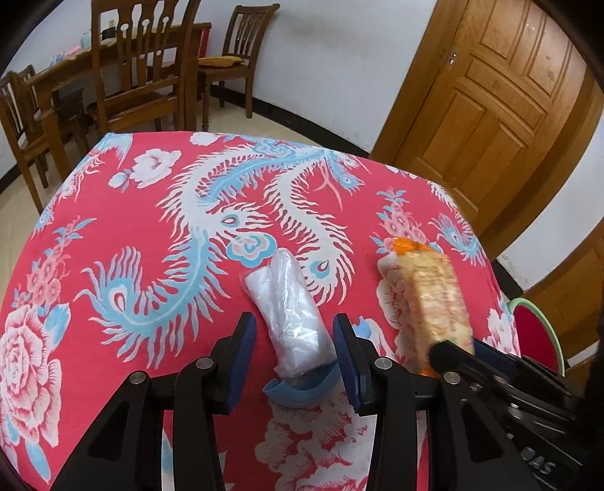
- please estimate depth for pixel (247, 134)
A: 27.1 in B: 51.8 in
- B
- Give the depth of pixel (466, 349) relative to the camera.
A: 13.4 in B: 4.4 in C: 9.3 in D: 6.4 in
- B
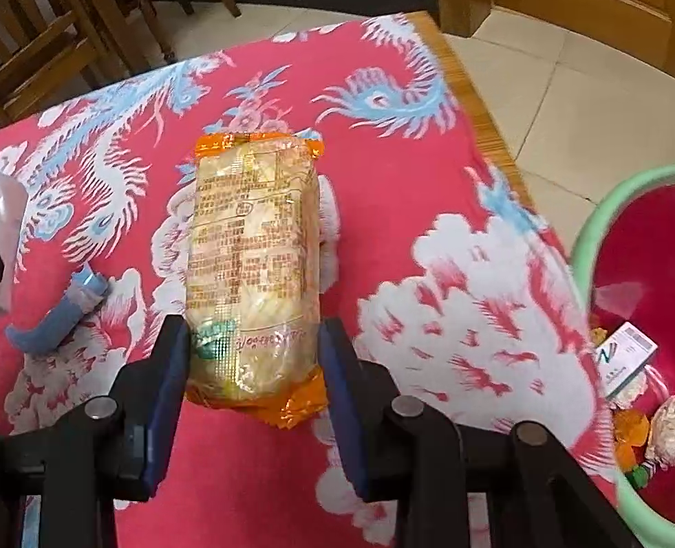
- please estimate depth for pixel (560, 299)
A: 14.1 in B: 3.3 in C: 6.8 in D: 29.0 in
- C
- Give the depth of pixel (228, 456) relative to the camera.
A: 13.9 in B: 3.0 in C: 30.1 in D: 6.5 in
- D
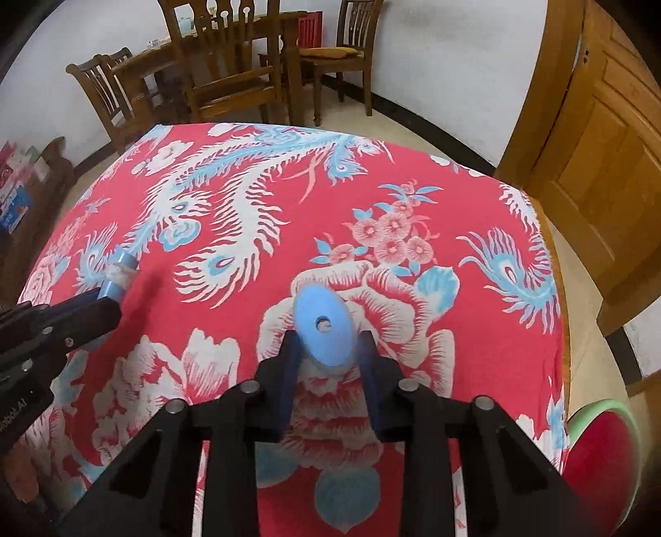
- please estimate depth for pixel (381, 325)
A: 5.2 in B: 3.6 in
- A
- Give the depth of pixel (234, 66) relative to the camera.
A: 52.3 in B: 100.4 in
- A
